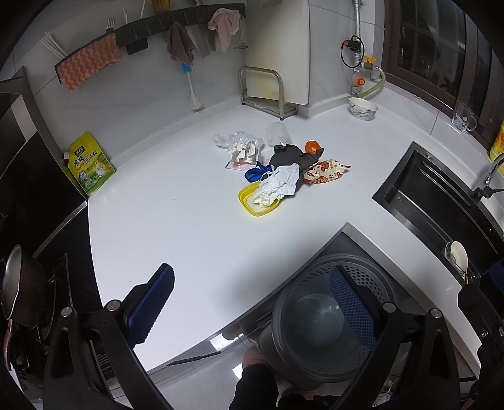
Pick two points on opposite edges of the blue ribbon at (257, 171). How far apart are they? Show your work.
True size: about 4.9 cm
Edges: (246, 179), (265, 166)
Size in the image = sqrt((265 - 246)^2 + (179 - 166)^2) = 23 px
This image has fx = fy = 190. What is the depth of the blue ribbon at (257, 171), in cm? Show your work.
Distance from the camera = focal length * true size / size in the image = 190 * 4.9 / 23 = 40.5 cm
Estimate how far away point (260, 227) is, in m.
0.344
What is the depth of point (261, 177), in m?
0.370
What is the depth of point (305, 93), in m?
0.457
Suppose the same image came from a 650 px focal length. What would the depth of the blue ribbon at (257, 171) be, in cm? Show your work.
Distance from the camera = focal length * true size / size in the image = 650 * 4.9 / 23 = 138.5 cm
